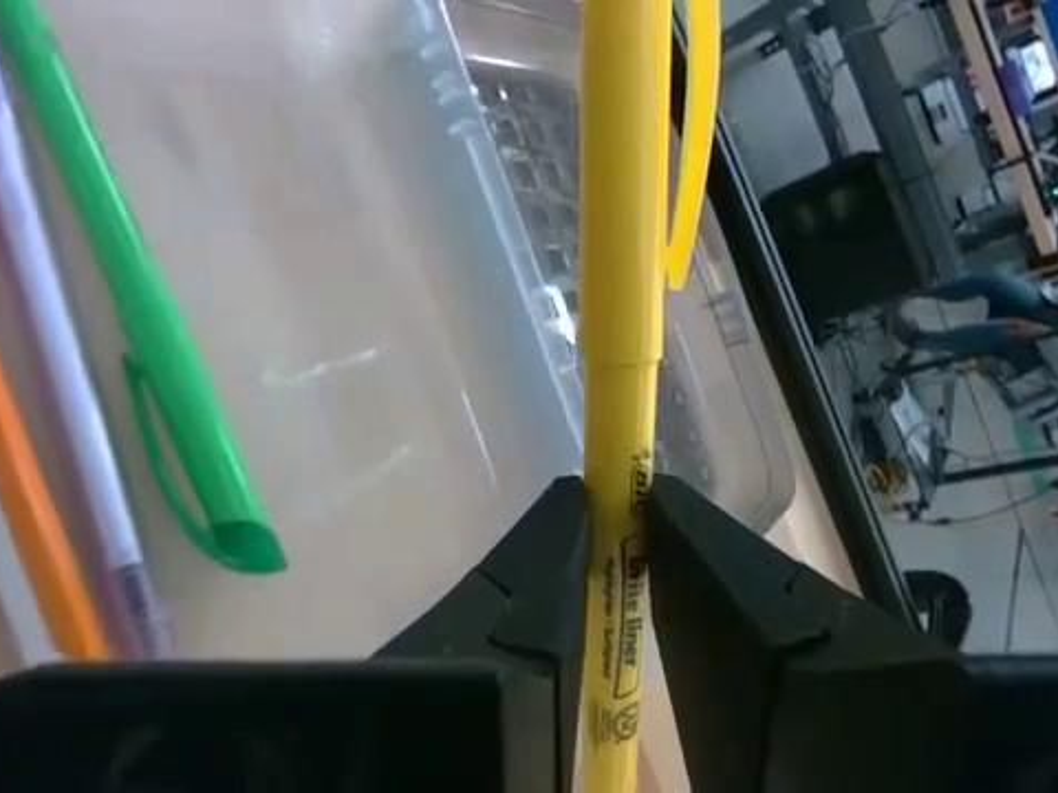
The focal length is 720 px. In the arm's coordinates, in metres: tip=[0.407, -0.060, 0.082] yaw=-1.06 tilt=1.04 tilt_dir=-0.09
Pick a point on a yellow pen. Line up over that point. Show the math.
Yellow pen: at (631, 331)
Spot straight below the gripper: (335, 585)
Error right in the image: about -0.021 m (measured in the arm's xy plane; from this camera angle, the point appears right of the landing spot)
Error up in the image: about 0.016 m
Image right, in the arm's axes = (cos(yaw), sin(yaw)) = (cos(-1.06), sin(-1.06)) = (0.489, -0.872)
Image up, in the arm's axes = (-sin(yaw), cos(yaw)) = (0.872, 0.489)
Move = error right * image right + error up * image up = -0.021 * (0.489, -0.872) + 0.016 * (0.872, 0.489) = (0.004, 0.026) m
Target = tip + move = (0.407, -0.060) + (0.004, 0.026) = (0.411, -0.034) m
Length of the move = sqrt(0.004^2 + 0.026^2) = 0.026 m
Lined up to begin with (within 0.02 m)? 0.026 >= 0.02, so no
